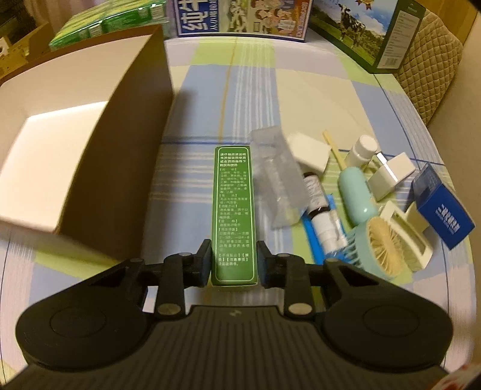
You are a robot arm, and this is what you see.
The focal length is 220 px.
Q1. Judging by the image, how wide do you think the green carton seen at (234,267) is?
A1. 2.8 centimetres.

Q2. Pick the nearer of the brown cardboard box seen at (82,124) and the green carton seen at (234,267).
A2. The green carton.

